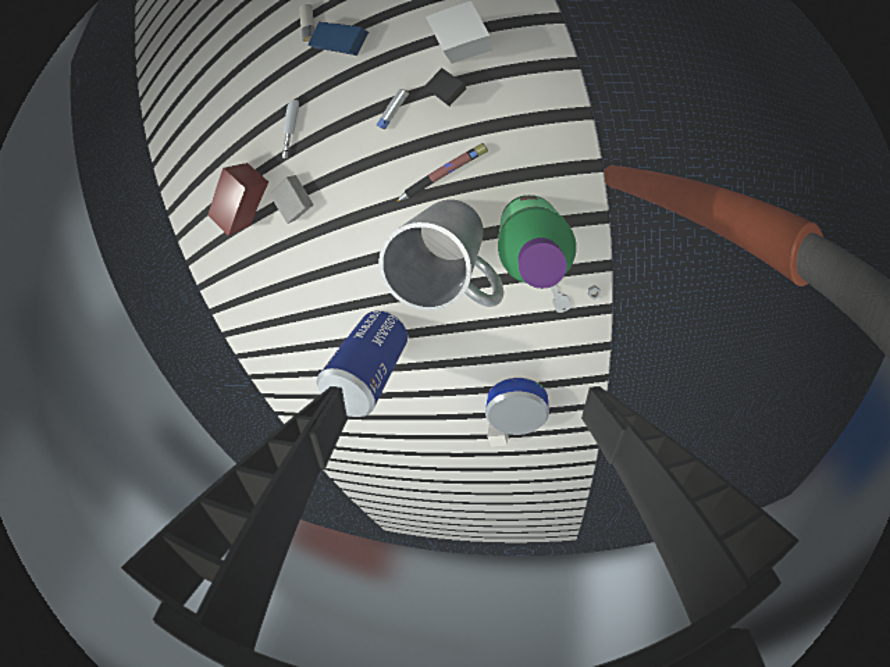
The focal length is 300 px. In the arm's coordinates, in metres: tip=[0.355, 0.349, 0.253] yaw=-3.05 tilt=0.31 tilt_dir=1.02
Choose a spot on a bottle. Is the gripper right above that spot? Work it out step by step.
Bottle: pixel (540, 250)
Going straight down, the gripper lands at: (495, 247)
Gap right in the image: about 0.029 m
Gap up in the image: about 0.039 m
Image right, in the arm's axes = (cos(yaw), sin(yaw)) = (cos(-3.05), sin(-3.05)) = (-0.996, -0.091)
Image up, in the arm's axes = (-sin(yaw), cos(yaw)) = (0.091, -0.996)
Move = gap right * image right + gap up * image up = 0.029 * (-0.996, -0.091) + 0.039 * (0.091, -0.996) = (-0.025, -0.041) m
Goal = tip + move = (0.355, 0.349) + (-0.025, -0.041) = (0.330, 0.308) m
Length of the move = sqrt((-0.025)^2 + (-0.041)^2) = 0.048 m
Lined up (within 0.02 m)? 0.048 >= 0.02, so no
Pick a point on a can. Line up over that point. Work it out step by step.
Can: pixel (365, 361)
Going straight down, the gripper lands at: (495, 247)
Gap right in the image: about -0.113 m
Gap up in the image: about -0.093 m
Image right, in the arm's axes = (cos(yaw), sin(yaw)) = (cos(-3.05), sin(-3.05)) = (-0.996, -0.091)
Image up, in the arm's axes = (-sin(yaw), cos(yaw)) = (0.091, -0.996)
Move = gap right * image right + gap up * image up = -0.113 * (-0.996, -0.091) + (-0.093) * (0.091, -0.996) = (0.104, 0.103) m
Goal = tip + move = (0.355, 0.349) + (0.104, 0.103) = (0.459, 0.452) m
Length of the move = sqrt(0.104^2 + 0.103^2) = 0.146 m
Lined up already (within 0.02 m)? 0.146 >= 0.02, so no
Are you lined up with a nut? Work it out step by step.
Nut: pixel (597, 295)
Going straight down, the gripper lands at: (495, 247)
Gap right in the image: about 0.116 m
Gap up in the image: about -0.037 m
Image right, in the arm's axes = (cos(yaw), sin(yaw)) = (cos(-3.05), sin(-3.05)) = (-0.996, -0.091)
Image up, in the arm's axes = (-sin(yaw), cos(yaw)) = (0.091, -0.996)
Move = gap right * image right + gap up * image up = 0.116 * (-0.996, -0.091) + (-0.037) * (0.091, -0.996) = (-0.119, 0.026) m
Goal = tip + move = (0.355, 0.349) + (-0.119, 0.026) = (0.236, 0.375) m
Length of the move = sqrt((-0.119)^2 + 0.026^2) = 0.122 m
Lined up (within 0.02 m)? 0.122 >= 0.02, so no
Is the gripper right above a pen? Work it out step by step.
Pen: pixel (444, 171)
Going straight down, the gripper lands at: (495, 247)
Gap right in the image: about -0.052 m
Gap up in the image: about 0.076 m
Image right, in the arm's axes = (cos(yaw), sin(yaw)) = (cos(-3.05), sin(-3.05)) = (-0.996, -0.091)
Image up, in the arm's axes = (-sin(yaw), cos(yaw)) = (0.091, -0.996)
Move = gap right * image right + gap up * image up = -0.052 * (-0.996, -0.091) + 0.076 * (0.091, -0.996) = (0.059, -0.071) m
Goal = tip + move = (0.355, 0.349) + (0.059, -0.071) = (0.414, 0.278) m
Length of the move = sqrt(0.059^2 + (-0.071)^2) = 0.092 m
Lined up (within 0.02 m)? 0.092 >= 0.02, so no
